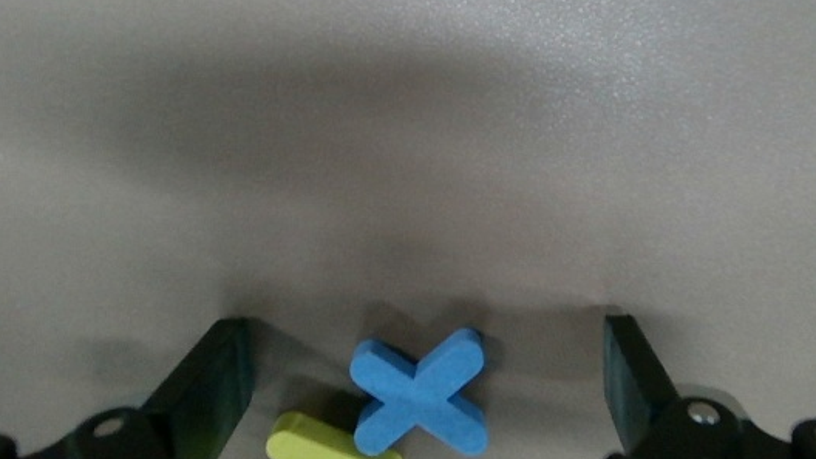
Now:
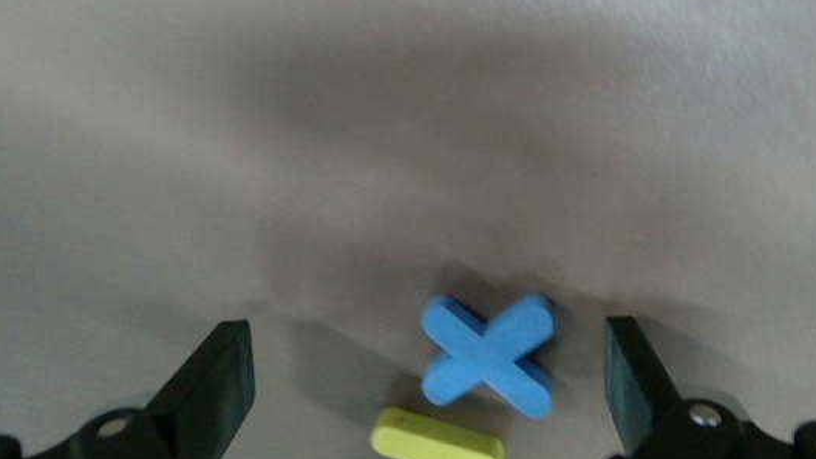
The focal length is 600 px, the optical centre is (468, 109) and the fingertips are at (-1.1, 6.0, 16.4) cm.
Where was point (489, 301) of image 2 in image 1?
[417, 341]
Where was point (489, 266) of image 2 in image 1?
[415, 304]
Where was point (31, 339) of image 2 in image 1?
out of view
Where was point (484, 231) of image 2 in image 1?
[408, 269]
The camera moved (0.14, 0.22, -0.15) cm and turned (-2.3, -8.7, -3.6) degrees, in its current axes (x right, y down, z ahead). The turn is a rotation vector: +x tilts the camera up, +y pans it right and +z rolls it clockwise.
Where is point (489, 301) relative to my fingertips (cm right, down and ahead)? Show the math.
In image 1: (417, 341)
Lens distortion: small, but the parallax is too slight for a reliable depth
Depth by eye ≈ 14.6 cm
Right of the camera = (x - centre x) * depth / focal length = (489 - 468) * 14.6 / 600 = 0.5 cm
Down from the camera = (y - centre y) * depth / focal length = (301 - 109) * 14.6 / 600 = 4.7 cm
From the fingertips = (right, down, depth) - fingertips = (0.5, 4.7, 14.6) - (-1.1, 6.0, 16.4) = (1.6, -1.3, -1.8) cm
Between the fingers? maybe
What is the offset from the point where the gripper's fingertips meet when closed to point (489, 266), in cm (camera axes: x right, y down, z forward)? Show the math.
In image 1: (415, 304)
Lens distortion: small, but the parallax is too slight for a reliable depth
Depth by eye ≈ 14.5 cm
Right of the camera = (x - centre x) * depth / focal length = (489 - 468) * 14.5 / 600 = 0.5 cm
Down from the camera = (y - centre y) * depth / focal length = (266 - 109) * 14.5 / 600 = 3.8 cm
From the fingertips = (right, down, depth) - fingertips = (0.5, 3.8, 14.5) - (-1.1, 6.0, 16.4) = (1.6, -2.2, -1.9) cm
Between the fingers? no
